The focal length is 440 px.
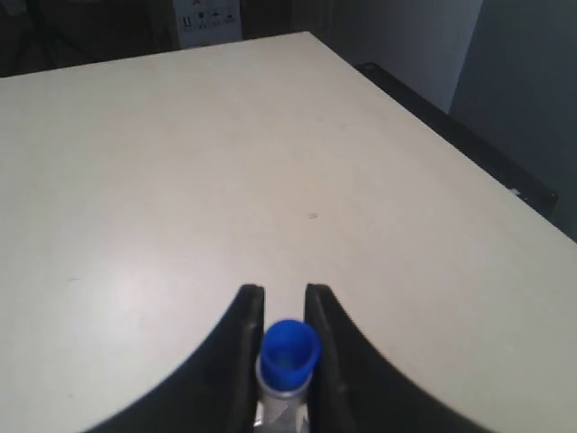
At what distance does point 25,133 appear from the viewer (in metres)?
0.498

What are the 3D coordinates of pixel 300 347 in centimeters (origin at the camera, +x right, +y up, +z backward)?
(0.3, -3.4, -10.0)

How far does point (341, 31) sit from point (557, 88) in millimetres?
808

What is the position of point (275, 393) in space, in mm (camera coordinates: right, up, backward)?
(-3, -43, -98)

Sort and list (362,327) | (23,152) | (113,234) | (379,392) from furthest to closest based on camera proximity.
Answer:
(23,152), (113,234), (362,327), (379,392)

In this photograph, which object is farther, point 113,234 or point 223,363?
point 113,234

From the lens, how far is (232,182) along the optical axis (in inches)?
17.32

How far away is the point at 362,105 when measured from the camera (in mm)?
559

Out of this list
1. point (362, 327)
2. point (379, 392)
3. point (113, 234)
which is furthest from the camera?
point (113, 234)

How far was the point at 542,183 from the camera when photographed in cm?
74.4

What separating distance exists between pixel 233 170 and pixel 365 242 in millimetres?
158

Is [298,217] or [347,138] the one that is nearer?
[298,217]

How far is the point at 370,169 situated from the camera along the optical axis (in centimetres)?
46.1

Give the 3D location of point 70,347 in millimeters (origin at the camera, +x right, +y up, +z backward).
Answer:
(-146, -101, -303)

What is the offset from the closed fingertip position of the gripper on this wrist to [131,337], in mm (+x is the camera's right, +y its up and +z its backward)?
(-107, -65, -189)

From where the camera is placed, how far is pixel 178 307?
329 mm

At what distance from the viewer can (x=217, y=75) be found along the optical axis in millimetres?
615

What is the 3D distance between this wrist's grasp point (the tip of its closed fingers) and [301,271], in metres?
0.239

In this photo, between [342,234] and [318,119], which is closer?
[342,234]

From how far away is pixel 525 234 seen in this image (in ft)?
1.298

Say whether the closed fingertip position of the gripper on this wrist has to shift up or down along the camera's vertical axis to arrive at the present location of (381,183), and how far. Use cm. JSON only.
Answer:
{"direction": "up", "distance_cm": 4.6}

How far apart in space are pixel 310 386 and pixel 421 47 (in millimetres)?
1039

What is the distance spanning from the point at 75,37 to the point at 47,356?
1494mm

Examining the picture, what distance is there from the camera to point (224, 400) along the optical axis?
2.63 inches

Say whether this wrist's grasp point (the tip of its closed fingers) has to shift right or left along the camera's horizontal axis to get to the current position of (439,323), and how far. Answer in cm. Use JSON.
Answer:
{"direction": "right", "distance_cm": 11.1}

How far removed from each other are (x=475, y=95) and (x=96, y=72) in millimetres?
689

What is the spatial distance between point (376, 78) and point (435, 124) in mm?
203
